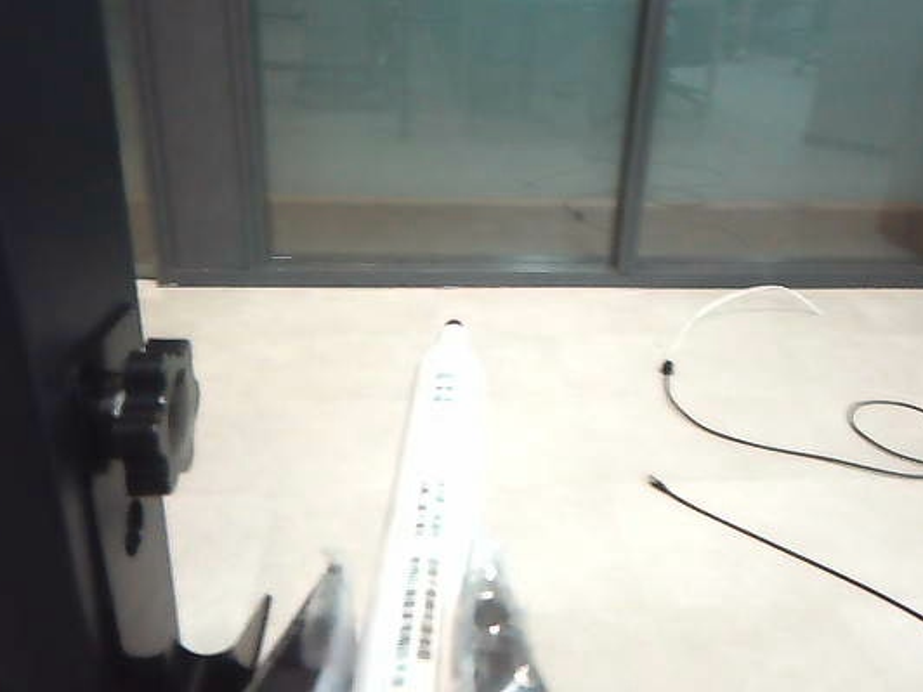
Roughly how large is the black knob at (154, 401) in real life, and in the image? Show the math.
True size ≈ 2.2 cm
Opposite edges: (145, 494), (161, 341)
Apparent size = √((161 - 145)² + (494 - 341)²) = 154 px
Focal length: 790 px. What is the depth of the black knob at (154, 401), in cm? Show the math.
Depth = focal length × true size / apparent size = 790 × 2.2 / 154 = 11.3 cm
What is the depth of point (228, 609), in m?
1.163
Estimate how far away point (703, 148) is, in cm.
219.0
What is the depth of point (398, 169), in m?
2.079
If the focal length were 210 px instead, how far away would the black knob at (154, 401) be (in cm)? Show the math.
Depth = focal length × true size / apparent size = 210 × 2.2 / 154 = 3.0 cm
